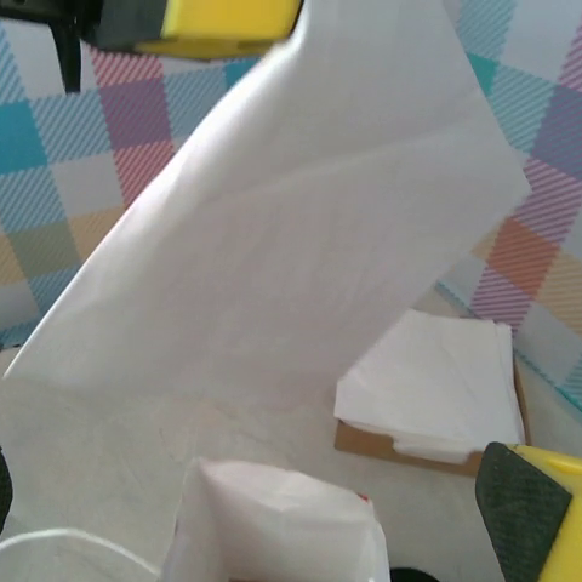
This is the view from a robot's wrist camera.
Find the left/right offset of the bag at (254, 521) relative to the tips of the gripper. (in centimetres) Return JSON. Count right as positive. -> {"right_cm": 1.0}
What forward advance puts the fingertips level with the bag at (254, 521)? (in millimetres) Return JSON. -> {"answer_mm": 157}
